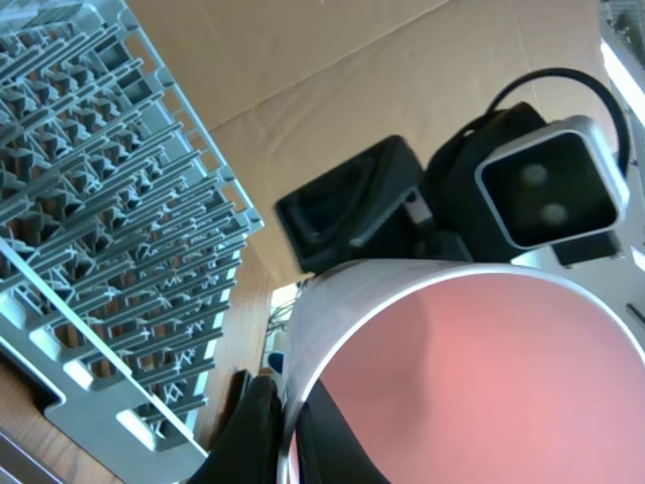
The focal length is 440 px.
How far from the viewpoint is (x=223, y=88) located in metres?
0.834

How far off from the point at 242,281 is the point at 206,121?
1.093 ft

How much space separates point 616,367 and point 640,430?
12 mm

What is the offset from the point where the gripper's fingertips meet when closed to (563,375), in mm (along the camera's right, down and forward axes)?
(63, -4, 8)

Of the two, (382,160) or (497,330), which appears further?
(382,160)

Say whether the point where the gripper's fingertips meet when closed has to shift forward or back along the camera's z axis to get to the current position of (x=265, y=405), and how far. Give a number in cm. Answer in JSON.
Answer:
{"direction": "back", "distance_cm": 1.8}

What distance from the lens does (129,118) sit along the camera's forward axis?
1.835 ft

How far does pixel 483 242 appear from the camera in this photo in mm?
204

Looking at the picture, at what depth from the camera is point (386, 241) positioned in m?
0.210

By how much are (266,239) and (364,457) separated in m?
0.957

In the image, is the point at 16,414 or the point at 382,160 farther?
the point at 16,414

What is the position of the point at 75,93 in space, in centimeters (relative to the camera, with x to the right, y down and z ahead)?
(-28.2, -17.0, 47.5)

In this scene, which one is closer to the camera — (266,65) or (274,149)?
(266,65)

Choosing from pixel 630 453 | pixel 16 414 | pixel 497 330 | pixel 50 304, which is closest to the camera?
pixel 630 453

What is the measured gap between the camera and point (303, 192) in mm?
191

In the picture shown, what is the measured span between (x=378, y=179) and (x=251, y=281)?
804mm

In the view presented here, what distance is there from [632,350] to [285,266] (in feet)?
3.176

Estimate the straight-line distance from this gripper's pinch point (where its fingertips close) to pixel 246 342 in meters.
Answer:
0.740

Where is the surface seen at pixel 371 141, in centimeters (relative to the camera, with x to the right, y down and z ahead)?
(9.6, -20.1, 88.8)

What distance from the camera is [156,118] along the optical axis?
698 millimetres

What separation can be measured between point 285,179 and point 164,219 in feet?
1.044

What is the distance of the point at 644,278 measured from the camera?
3649mm

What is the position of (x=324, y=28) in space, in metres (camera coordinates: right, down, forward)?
(0.002, -0.387, 0.793)

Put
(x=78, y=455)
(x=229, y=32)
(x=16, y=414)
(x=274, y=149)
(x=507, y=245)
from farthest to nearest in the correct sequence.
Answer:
1. (x=274, y=149)
2. (x=229, y=32)
3. (x=78, y=455)
4. (x=16, y=414)
5. (x=507, y=245)

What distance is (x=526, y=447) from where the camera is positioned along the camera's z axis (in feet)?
0.362

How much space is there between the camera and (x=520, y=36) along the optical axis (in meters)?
0.807

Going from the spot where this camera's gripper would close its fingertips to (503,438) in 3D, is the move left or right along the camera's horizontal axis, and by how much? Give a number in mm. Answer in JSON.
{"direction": "right", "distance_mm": 55}
